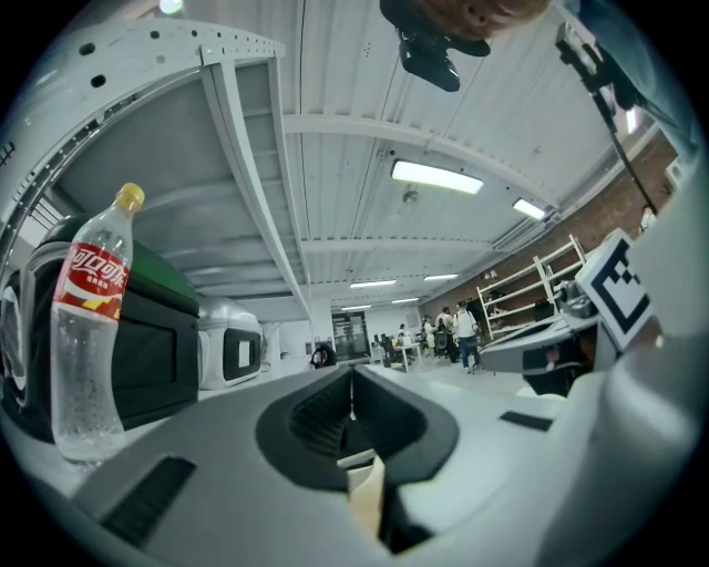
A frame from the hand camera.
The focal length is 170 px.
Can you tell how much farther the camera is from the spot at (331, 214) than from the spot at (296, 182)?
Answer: I'd say 0.6 metres.
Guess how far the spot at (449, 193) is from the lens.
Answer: Looks like 2.1 metres.
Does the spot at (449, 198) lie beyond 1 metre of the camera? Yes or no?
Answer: yes
